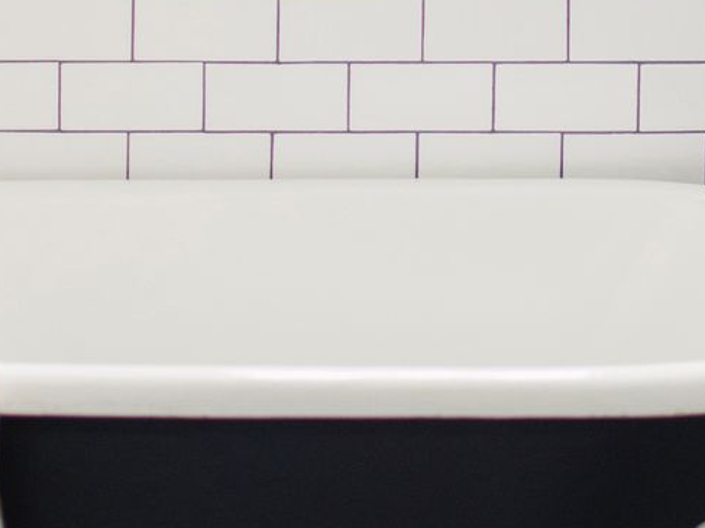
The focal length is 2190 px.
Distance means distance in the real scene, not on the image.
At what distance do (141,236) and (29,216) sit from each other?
151mm

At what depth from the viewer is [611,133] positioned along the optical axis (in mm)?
3021

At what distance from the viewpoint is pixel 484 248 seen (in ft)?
9.65

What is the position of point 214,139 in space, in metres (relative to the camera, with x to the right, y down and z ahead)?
(-0.19, -0.17, 3.07)

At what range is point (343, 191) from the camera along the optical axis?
295 cm

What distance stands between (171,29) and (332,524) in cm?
105

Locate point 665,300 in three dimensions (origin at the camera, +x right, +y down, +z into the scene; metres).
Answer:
(0.41, 0.05, 2.89)

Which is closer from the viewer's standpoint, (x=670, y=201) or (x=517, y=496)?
(x=517, y=496)

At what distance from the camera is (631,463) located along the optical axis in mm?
2172

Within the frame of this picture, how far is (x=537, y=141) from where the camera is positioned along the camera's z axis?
303 centimetres

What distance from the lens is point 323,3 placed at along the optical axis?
302 centimetres

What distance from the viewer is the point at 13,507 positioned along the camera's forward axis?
2200 millimetres

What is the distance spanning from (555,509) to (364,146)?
96 centimetres

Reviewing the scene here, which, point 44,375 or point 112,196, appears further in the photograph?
point 112,196

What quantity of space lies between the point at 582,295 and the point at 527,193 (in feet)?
0.52

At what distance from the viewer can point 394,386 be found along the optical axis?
2.09 meters

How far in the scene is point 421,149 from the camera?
305 centimetres

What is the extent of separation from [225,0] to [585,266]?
0.62 meters

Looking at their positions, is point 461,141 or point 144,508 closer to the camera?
point 144,508

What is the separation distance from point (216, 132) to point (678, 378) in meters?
1.14

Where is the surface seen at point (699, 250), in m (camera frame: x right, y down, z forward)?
(0.46, -0.02, 2.86)
